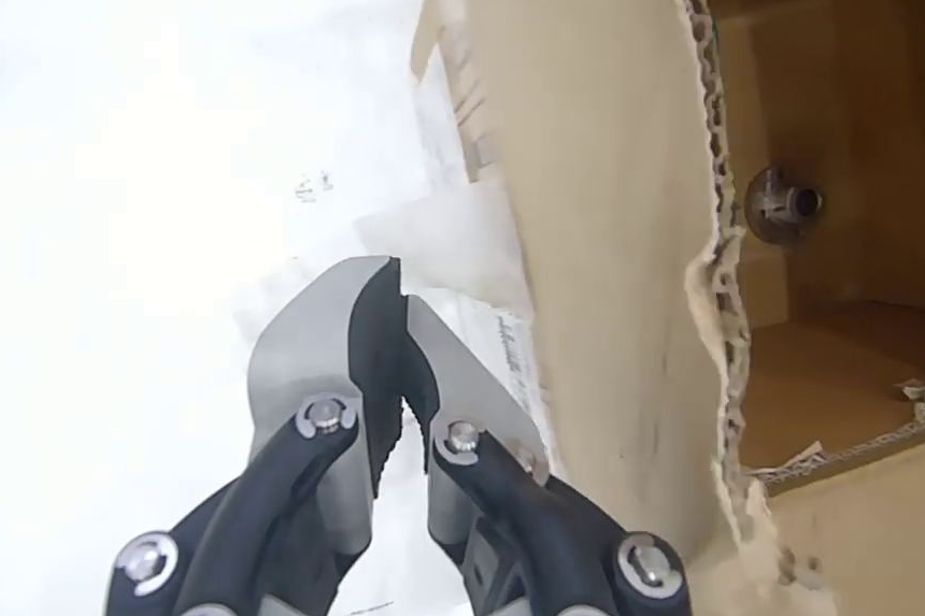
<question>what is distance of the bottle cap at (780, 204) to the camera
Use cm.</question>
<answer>About 33.3 cm.</answer>
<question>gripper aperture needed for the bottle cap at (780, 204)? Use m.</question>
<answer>About 0.048 m.</answer>
